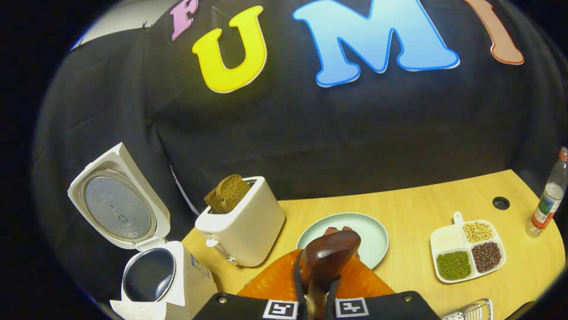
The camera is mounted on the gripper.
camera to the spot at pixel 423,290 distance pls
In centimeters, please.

17.9 centimetres.

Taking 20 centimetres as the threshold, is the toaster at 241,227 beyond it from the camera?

Yes.

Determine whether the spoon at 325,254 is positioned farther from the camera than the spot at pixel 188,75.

No.

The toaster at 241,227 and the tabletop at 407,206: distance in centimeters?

38.6 centimetres.

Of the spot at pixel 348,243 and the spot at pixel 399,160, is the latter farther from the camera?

Yes.

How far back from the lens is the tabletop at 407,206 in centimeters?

37.3 centimetres.

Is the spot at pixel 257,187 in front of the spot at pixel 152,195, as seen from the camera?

No.

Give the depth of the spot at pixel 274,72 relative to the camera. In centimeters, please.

43.4 centimetres.

